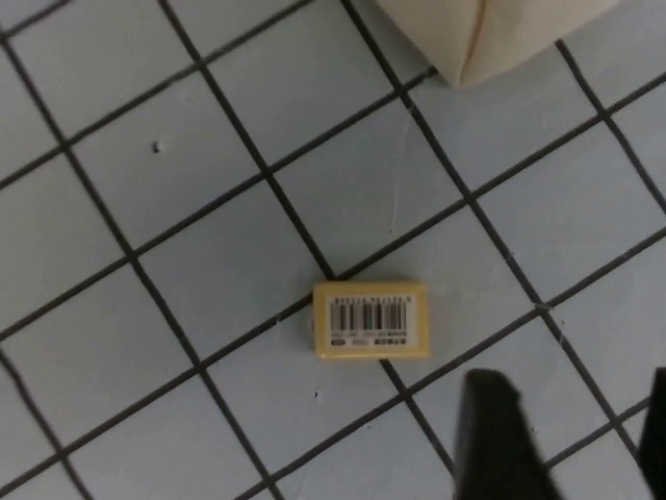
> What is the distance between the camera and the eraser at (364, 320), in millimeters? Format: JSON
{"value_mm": 190}
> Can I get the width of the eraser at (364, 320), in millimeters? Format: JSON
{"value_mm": 23}
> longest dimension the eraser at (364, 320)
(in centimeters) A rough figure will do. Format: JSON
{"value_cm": 3}
